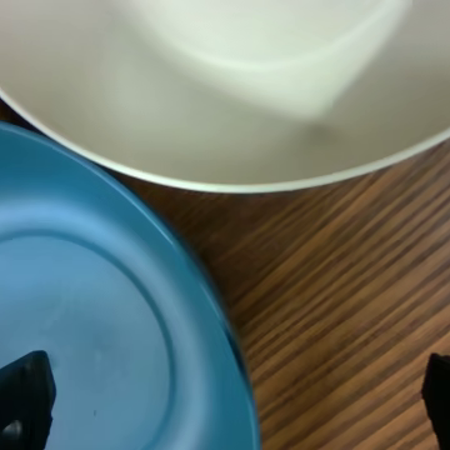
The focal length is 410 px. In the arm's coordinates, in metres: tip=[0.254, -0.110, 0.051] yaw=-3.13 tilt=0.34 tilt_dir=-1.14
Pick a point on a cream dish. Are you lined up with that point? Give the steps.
Cream dish: at (265, 88)
Going straight down, the gripper lands at: (273, 292)
Offset right in the image ≈ -0.003 m
Offset up in the image ≈ 0.078 m
Image right, in the arm's axes = (cos(yaw), sin(yaw)) = (cos(-3.13), sin(-3.13)) = (-1.000, -0.012)
Image up, in the arm's axes = (-sin(yaw), cos(yaw)) = (0.012, -1.000)
Move = offset right × image right + offset up × image up = -0.003 × (-1.000, -0.012) + 0.078 × (0.012, -1.000) = (0.004, -0.078) m
New position = tip + move = (0.254, -0.110) + (0.004, -0.078) = (0.258, -0.188) m
Distance to move = √(0.004² + (-0.078)²) = 0.078 m
Lined up (within 0.02 m)? 0.078 ≥ 0.02, so no
